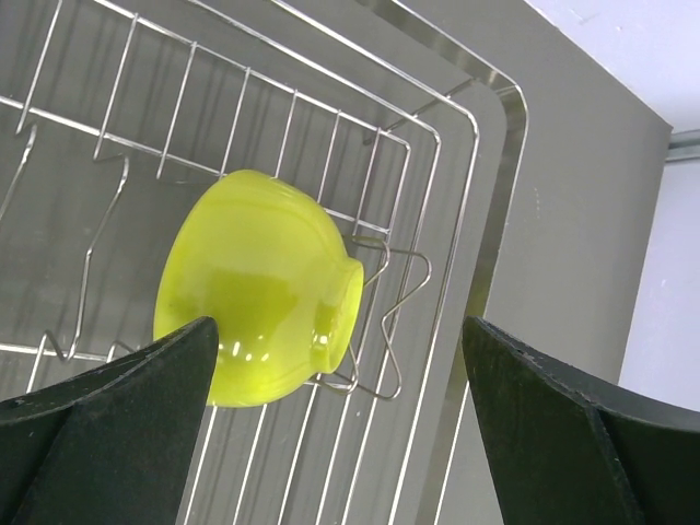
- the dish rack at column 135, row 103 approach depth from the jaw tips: 14cm
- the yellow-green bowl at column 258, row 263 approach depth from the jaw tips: 3cm
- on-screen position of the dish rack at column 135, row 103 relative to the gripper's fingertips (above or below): Above
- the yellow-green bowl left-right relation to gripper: Left
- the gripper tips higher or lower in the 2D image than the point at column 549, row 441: Higher
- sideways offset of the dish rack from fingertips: Left 11cm
